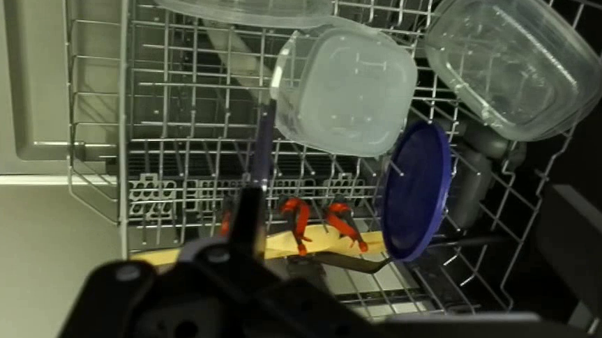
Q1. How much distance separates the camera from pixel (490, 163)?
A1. 75.2 centimeters.

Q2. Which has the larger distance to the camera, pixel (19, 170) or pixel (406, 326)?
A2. Pixel (19, 170).

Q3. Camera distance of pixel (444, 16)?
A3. 62.0 centimeters.

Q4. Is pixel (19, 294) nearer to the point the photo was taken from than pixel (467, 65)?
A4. No.

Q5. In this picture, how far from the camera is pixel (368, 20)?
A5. 62.8 centimeters.

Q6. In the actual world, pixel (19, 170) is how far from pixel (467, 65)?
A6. 80.9 centimeters.

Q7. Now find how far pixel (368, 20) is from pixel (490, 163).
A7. 29.1 centimeters.

